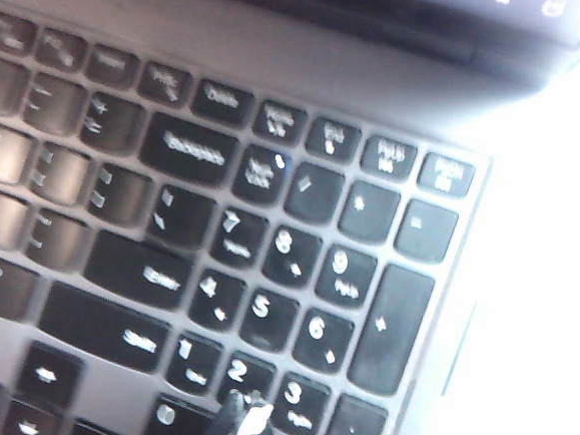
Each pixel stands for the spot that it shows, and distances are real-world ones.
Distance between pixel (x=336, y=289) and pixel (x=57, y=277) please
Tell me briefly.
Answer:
Close to 8.0 cm.
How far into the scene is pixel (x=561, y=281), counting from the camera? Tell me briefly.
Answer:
Estimated at 12.8 cm.
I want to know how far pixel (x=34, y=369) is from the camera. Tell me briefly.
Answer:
Somewhere near 13.2 cm.
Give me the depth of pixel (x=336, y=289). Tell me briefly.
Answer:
12.3 cm, roughly.
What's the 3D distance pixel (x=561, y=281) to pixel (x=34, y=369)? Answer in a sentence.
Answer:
It comes to 15.2 cm.
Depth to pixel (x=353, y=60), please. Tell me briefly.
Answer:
12.4 cm from the camera.
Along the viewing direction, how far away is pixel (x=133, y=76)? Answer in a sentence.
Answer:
The depth is 13.1 cm.
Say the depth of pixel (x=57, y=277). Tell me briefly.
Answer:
Close to 13.2 cm.
